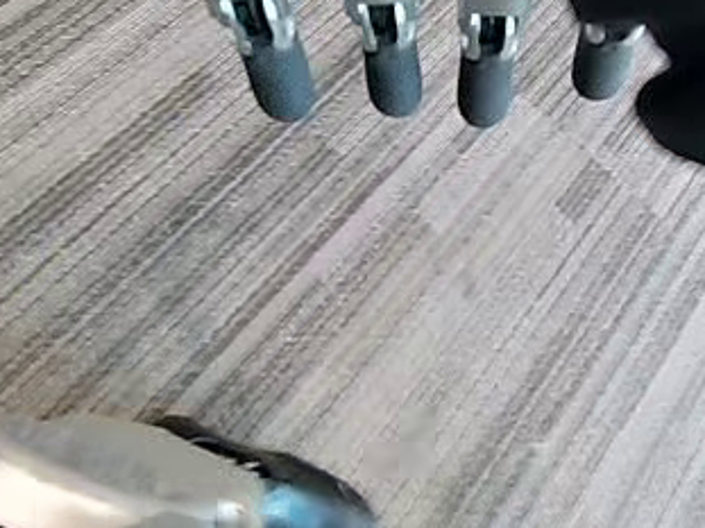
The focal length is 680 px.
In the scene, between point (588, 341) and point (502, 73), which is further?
point (588, 341)

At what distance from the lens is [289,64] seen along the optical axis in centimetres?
15.5

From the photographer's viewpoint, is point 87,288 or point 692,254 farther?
point 692,254

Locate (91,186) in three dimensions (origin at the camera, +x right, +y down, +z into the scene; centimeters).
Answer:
(-19.6, -6.2, 55.6)

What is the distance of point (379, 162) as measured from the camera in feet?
1.949

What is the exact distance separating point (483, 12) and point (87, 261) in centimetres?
46.5

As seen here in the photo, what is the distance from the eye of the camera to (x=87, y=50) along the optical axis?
56.5 centimetres

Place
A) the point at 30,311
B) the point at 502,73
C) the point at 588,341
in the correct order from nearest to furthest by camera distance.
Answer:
the point at 502,73, the point at 30,311, the point at 588,341

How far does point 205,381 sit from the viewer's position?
0.558 meters

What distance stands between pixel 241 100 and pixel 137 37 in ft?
0.315

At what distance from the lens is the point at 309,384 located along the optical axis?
572mm

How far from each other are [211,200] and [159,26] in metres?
0.153

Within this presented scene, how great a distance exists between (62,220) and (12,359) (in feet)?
0.332

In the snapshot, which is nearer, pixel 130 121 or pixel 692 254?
pixel 130 121

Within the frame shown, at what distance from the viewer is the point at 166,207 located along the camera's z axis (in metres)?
0.565

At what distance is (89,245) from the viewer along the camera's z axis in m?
0.552

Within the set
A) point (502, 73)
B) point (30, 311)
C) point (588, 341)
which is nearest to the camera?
point (502, 73)

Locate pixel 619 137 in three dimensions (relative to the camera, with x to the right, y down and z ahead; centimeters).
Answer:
(26.8, -12.7, 64.9)

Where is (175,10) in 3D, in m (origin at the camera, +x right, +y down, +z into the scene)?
(-0.148, -0.215, 0.581)

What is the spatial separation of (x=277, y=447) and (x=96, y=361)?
14.7 cm

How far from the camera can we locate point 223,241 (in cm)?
57.0

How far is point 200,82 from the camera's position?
578 mm

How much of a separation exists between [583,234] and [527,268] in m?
0.069
